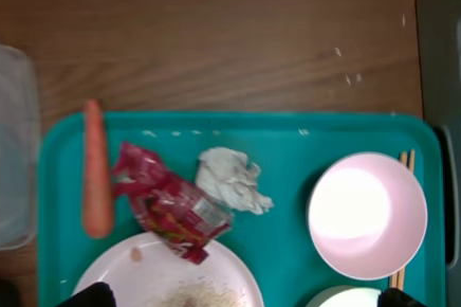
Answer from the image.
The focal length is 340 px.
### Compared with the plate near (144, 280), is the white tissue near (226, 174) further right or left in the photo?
Right.

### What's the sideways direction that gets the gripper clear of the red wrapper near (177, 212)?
Right.

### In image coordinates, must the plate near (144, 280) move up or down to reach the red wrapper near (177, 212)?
Up.

